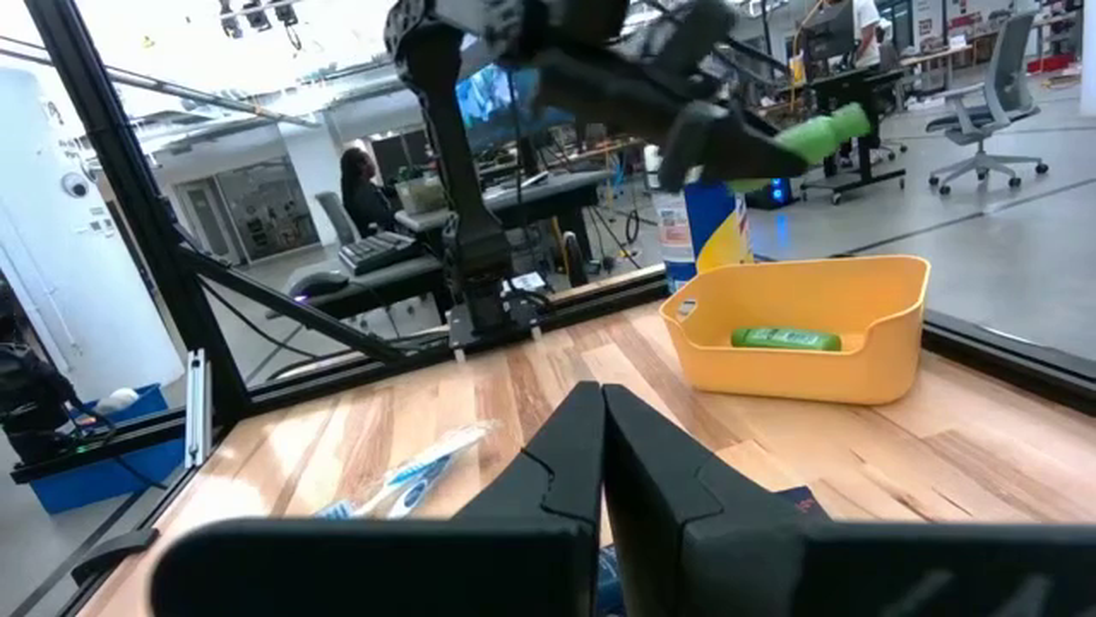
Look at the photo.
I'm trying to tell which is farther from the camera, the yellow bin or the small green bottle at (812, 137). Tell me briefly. the yellow bin
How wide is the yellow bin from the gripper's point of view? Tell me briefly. Maybe 18.8 centimetres.
